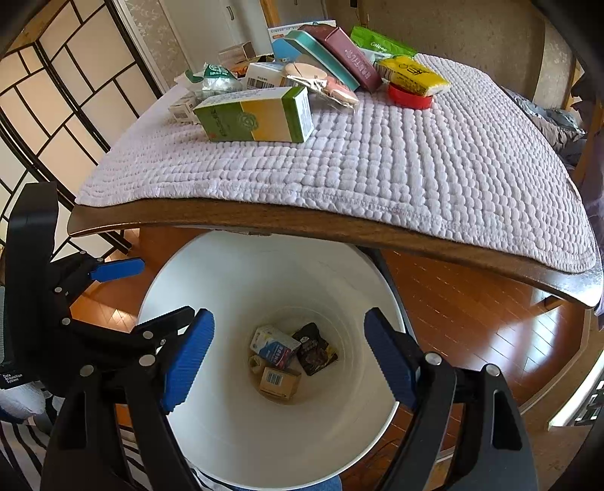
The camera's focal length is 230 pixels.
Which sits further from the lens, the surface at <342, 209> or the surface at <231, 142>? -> The surface at <231, 142>.
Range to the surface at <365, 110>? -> ~180 mm.
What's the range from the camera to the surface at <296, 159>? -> ~160 mm.
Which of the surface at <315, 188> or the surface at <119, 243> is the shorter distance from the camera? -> The surface at <315, 188>.
